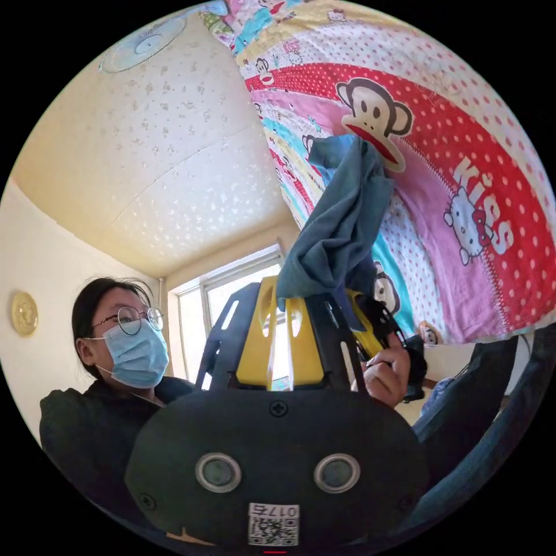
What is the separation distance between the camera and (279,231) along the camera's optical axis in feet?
6.042

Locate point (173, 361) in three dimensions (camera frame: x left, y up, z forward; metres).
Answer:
(1.413, -1.039, 1.792)

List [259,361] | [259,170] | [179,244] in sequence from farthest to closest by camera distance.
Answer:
[179,244], [259,170], [259,361]

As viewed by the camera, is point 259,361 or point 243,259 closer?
point 259,361

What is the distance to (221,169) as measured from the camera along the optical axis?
107.6 cm

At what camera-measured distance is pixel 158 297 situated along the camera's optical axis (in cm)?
206.1

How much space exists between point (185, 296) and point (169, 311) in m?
0.320

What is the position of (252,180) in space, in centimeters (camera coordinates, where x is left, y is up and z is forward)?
(21.9, 91.9, 126.2)

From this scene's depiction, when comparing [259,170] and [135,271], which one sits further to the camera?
[135,271]

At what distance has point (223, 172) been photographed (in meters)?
1.108

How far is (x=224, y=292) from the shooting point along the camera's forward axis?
2041mm

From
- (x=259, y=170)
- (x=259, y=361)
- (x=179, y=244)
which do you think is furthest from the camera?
(x=179, y=244)

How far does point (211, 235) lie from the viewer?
173.6 centimetres

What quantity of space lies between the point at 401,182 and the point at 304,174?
0.540 m

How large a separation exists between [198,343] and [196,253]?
1191 mm

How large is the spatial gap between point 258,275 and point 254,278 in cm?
6.4

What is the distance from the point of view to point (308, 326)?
81 millimetres

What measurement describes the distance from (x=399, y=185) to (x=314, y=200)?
510 mm

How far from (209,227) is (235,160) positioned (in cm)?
79.7

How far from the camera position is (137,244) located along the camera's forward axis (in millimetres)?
1421

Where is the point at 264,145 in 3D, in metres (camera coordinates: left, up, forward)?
(0.096, 1.067, 0.976)

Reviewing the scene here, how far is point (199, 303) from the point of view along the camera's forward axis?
211.7 centimetres
